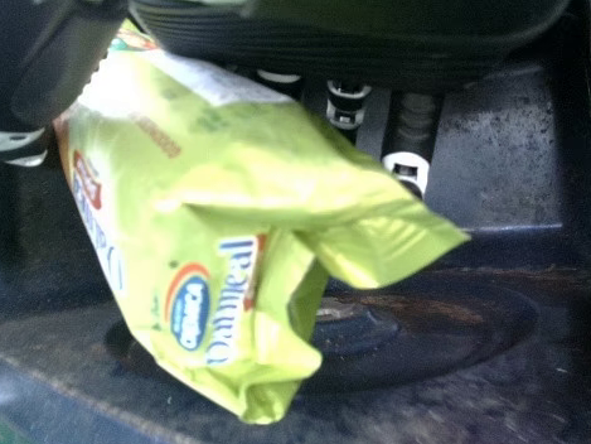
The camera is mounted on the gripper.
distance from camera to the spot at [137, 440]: 121 mm.
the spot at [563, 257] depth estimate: 290 mm.
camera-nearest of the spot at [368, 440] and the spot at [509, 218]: The spot at [368, 440].
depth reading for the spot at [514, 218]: 325 mm.
